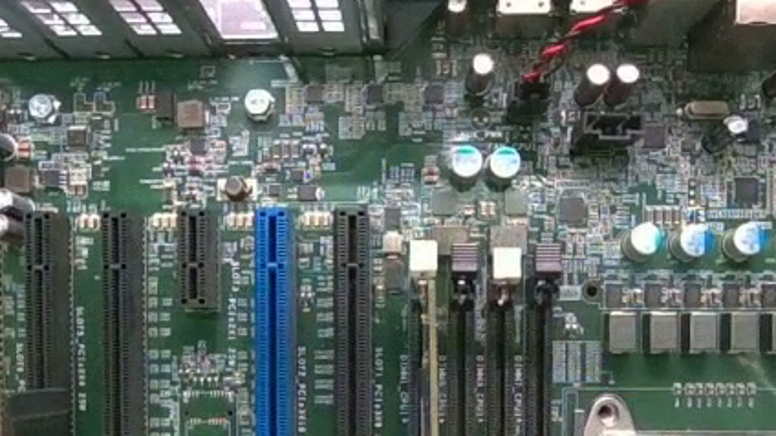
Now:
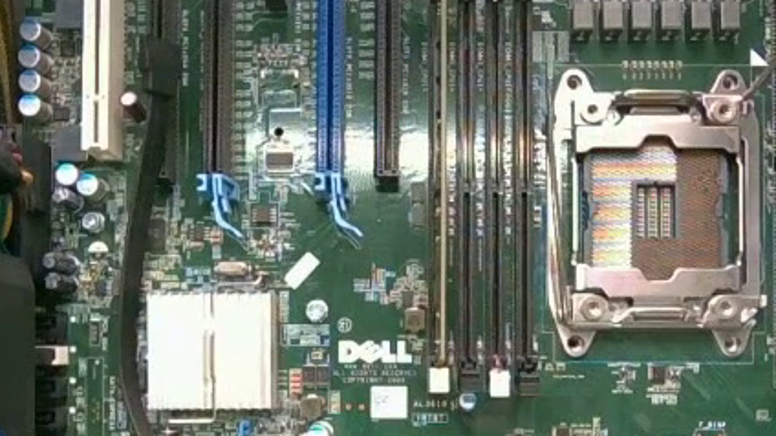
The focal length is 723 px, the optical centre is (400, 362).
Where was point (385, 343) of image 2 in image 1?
out of view
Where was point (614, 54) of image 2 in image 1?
[662, 373]
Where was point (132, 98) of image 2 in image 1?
out of view
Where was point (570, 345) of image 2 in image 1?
out of view
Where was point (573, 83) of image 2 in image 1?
[607, 411]
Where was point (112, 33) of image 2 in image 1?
out of view
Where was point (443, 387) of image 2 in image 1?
out of view
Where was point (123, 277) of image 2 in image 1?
out of view
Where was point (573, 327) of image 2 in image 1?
out of view
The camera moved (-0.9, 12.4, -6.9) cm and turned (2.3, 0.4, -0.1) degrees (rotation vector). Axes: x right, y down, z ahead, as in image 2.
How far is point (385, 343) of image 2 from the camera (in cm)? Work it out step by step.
Same point in image 1: out of view, so can't triangulate
Estimated depth ~ 26.3 cm
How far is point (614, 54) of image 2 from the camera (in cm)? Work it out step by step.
Same point in image 1: (662, 373)
Lens distortion: small
With the camera's turn undone = (662, 373) rotated by (-2.3, -0.4, 0.1) degrees = (657, 402)
Disparity in y = 402 - 54 = 348 px
Pixels from centre = 402 - 362 = 40 px
Depth = (focal length * move down - pixels from centre * move ahead) / disparity = (723 * 12.4 - 40 * (-6.9)) / 348 = (8965.2 - (-276)) / 348 = 9241.2 / 348 = 26.6 cm
